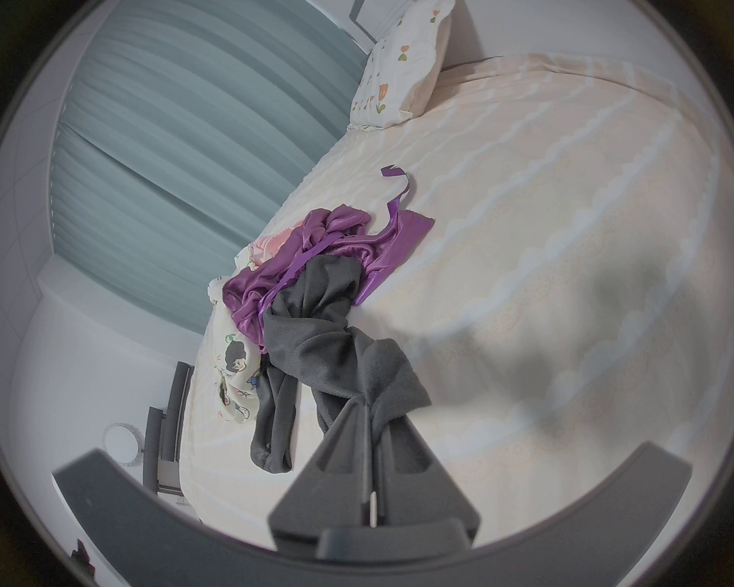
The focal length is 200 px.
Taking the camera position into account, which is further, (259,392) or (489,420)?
(259,392)

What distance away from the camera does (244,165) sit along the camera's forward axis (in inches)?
41.86

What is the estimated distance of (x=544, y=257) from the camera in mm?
109

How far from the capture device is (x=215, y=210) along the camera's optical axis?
4.006ft

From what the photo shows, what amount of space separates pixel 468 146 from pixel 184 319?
3.047 metres

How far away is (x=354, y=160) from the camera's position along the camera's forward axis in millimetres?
471

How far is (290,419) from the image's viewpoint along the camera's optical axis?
0.663 ft

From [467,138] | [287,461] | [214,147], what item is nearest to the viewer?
[287,461]

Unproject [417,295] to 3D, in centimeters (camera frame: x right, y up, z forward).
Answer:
(4.5, -0.2, 17.3)

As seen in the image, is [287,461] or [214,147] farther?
[214,147]

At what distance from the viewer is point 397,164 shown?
0.995 ft

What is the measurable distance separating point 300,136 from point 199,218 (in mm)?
1010

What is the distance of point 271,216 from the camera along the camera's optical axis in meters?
1.382

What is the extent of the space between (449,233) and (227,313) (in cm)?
28.4

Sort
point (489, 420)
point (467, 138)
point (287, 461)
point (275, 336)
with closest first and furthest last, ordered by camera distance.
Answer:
point (489, 420) → point (275, 336) → point (287, 461) → point (467, 138)

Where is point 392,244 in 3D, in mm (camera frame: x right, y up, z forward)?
(27, 50, 202)

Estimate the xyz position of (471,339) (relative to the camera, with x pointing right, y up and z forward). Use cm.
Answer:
(7.2, -3.1, 12.6)

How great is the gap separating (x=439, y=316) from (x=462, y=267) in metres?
0.045

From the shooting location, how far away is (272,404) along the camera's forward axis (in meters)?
0.210

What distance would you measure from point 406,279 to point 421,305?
0.115 ft

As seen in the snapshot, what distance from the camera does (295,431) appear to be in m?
0.199

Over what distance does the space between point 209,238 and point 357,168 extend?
5.292 feet

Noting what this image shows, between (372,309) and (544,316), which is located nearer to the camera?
(544,316)
